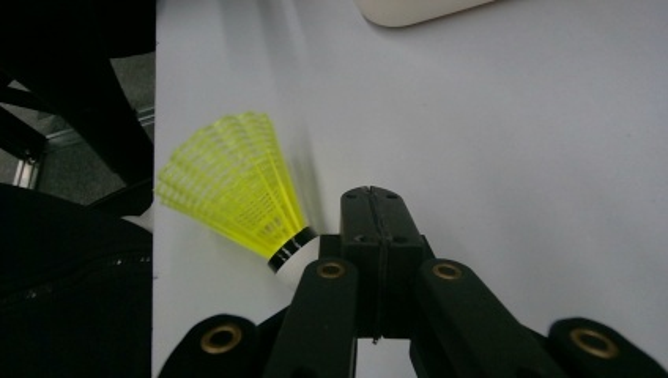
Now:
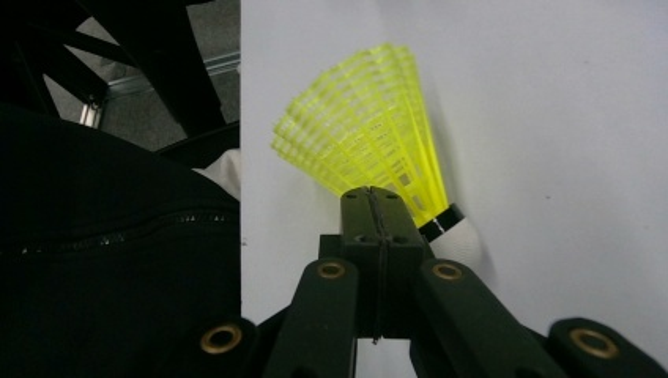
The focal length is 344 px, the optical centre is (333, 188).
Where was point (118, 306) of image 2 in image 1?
[45, 354]
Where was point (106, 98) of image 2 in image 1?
[44, 152]
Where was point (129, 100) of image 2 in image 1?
[71, 152]
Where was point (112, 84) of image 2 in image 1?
[51, 137]
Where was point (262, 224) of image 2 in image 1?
[172, 258]
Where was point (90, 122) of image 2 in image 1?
[26, 177]
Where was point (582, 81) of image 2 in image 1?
[420, 118]
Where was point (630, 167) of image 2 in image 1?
[452, 182]
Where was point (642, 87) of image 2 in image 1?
[460, 120]
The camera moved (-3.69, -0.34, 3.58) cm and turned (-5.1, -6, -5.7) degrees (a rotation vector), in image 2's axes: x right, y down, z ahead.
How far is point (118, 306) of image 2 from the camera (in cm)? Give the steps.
In image 1: (45, 354)
Lens distortion: small
Corrected for the turn = (45, 354) rotated by (5.1, 6, 5.7) degrees = (98, 283)
Disparity in y = 283 − 306 = -23 px
Pixels from centre = 283 − 188 = 95 px
Depth = (focal length × move down − pixels from centre × move ahead) ÷ disparity = (344 × (-0.34) − 95 × 3.58) ÷ (-23) = (-116.96 − 340.1) ÷ (-23) = -457.06 ÷ (-23) = 19.9 cm
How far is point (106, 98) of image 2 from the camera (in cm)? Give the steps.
In image 1: (44, 152)
Lens distortion: small
Corrected for the turn = (44, 152) rotated by (5.1, 6, 5.7) degrees = (103, 99)
Disparity in x = 103 − 106 = -3 px, too small to triangulate
Depth ≈ 123.2 cm
